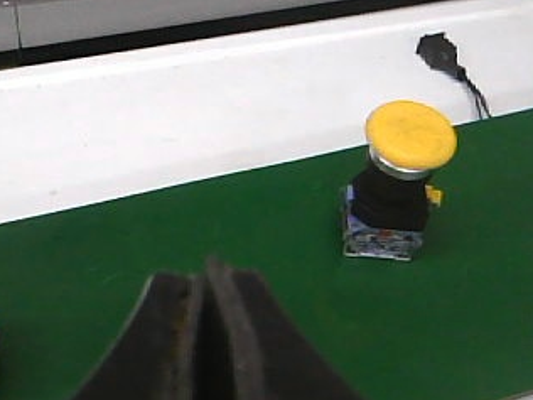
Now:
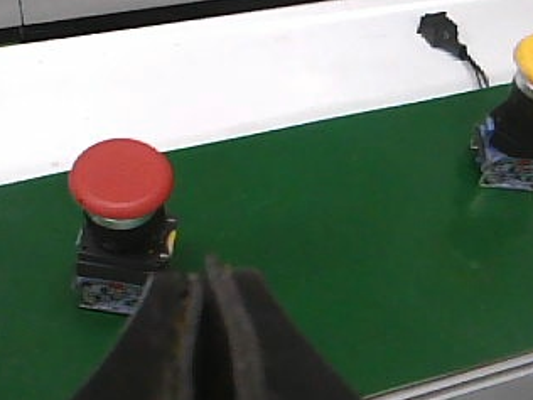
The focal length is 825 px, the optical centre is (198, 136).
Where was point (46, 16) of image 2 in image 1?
[45, 39]
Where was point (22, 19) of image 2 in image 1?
[20, 42]
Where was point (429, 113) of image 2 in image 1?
hidden
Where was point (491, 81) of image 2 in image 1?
[489, 106]
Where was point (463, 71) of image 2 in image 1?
[461, 95]
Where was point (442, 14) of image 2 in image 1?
[441, 35]
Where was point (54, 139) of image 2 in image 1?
[53, 166]
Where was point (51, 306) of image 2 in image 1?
[51, 351]
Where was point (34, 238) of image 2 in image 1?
[34, 280]
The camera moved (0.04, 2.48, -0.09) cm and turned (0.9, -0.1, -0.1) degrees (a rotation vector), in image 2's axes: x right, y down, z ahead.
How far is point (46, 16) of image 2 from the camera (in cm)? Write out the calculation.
Match in image 1: (45, 39)
Lens distortion: small
With the camera's turn undone = (45, 39) rotated by (-0.9, 0.1, 0.1) degrees = (47, 52)
Disparity in y = 52 − 16 = 36 px
Pixels from centre = 52 − 136 = -84 px
Depth = (focal length × move down − pixels from centre × move ahead) ÷ disparity = (825 × 2.48 − (-84) × (-0.09)) ÷ 36 = (2046 − 7.56) ÷ 36 = 2038.44 ÷ 36 = 56.6 cm
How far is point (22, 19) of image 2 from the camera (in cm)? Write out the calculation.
Match in image 1: (20, 42)
Lens distortion: small
With the camera's turn undone = (20, 42) rotated by (-0.9, 0.1, 0.1) degrees = (22, 55)
Disparity in y = 55 − 19 = 36 px
Pixels from centre = 55 − 136 = -81 px
Depth = (focal length × move down − pixels from centre × move ahead) ÷ disparity = (825 × 2.48 − (-81) × (-0.09)) ÷ 36 = (2046 − 7.29) ÷ 36 = 2038.71 ÷ 36 = 56.6 cm
